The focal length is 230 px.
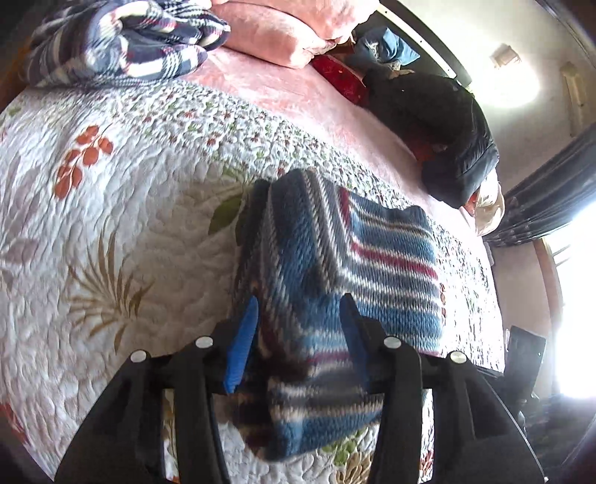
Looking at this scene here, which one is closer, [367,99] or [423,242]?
[423,242]

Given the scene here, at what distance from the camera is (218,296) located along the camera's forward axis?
19.0 cm

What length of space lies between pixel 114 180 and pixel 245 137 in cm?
17.5

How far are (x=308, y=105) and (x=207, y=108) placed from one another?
244 mm

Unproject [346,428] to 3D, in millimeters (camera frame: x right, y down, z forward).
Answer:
(37, 145, 136)

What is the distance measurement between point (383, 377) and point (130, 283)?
0.19m

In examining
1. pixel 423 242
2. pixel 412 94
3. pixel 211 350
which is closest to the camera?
pixel 211 350

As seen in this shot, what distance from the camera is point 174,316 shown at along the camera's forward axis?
162mm

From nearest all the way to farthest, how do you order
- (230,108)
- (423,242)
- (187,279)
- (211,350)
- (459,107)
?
1. (211,350)
2. (187,279)
3. (423,242)
4. (230,108)
5. (459,107)

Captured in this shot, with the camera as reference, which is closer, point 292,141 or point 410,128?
point 292,141

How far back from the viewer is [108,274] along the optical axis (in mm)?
141

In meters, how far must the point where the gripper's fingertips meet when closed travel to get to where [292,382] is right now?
0.06

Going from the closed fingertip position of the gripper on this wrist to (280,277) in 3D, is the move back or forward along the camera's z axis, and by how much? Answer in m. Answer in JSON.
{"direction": "forward", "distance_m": 0.034}

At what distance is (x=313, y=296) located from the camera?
0.16 metres

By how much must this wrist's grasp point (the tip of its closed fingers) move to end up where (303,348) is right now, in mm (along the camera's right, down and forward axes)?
(3, 33, 10)

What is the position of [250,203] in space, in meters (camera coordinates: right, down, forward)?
(-0.051, -0.043, 0.230)

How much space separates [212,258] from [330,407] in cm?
16.3

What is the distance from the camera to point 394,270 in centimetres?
21.8

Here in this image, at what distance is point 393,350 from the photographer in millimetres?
70

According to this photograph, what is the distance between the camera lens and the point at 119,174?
17.2 centimetres

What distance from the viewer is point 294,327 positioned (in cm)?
14.7

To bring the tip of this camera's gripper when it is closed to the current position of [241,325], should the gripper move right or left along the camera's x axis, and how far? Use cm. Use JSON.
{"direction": "left", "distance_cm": 2.3}

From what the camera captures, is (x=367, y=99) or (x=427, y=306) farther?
(x=367, y=99)

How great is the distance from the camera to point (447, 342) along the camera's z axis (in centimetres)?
34.8

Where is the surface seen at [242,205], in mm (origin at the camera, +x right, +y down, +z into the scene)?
(-60, -42, 236)

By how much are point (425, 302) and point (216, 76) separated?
0.48 metres

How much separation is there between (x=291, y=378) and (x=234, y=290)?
95 millimetres
